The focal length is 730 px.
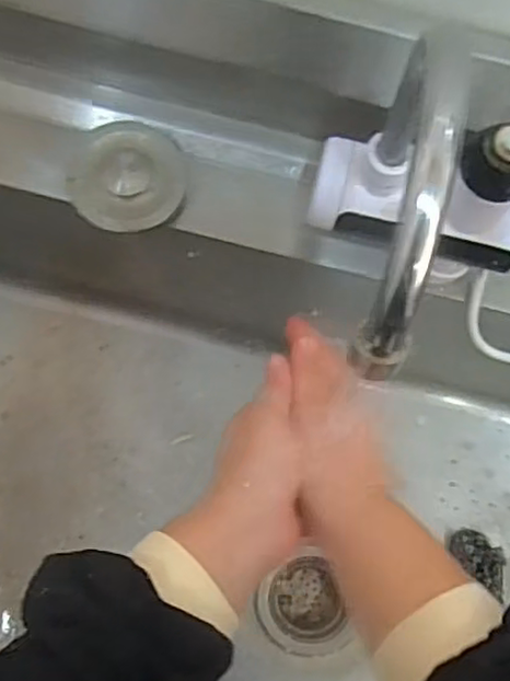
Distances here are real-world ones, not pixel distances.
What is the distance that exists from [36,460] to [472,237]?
0.497 m

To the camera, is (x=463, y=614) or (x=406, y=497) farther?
(x=406, y=497)

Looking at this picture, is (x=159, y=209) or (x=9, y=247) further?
(x=9, y=247)

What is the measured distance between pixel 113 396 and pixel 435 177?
54.9cm

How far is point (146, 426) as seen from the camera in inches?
29.94

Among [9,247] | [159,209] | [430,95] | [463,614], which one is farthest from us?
[9,247]

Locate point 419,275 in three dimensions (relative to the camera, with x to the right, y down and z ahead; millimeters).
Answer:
(64, -25, 286)

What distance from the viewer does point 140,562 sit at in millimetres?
346

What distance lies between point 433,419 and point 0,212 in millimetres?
498

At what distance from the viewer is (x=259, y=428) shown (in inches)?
15.41

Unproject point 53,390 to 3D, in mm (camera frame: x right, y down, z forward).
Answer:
(-214, 53, 775)

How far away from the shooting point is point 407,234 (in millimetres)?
283

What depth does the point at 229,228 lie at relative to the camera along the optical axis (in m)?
0.565

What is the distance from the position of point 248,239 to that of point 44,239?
0.251 meters

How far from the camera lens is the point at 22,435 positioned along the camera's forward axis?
0.763 meters

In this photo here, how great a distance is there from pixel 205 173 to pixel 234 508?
0.281 m

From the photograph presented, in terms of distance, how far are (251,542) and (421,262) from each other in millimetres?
174

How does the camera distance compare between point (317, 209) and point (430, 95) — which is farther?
point (317, 209)

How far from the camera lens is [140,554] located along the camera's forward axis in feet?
1.156

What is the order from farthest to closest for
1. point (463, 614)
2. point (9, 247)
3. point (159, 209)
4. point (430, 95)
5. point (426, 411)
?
point (426, 411) → point (9, 247) → point (159, 209) → point (463, 614) → point (430, 95)

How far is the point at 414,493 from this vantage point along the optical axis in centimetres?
79.6

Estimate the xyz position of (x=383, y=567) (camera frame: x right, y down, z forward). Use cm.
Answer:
(6.5, 11.5, 36.1)

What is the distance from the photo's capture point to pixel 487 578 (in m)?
0.735
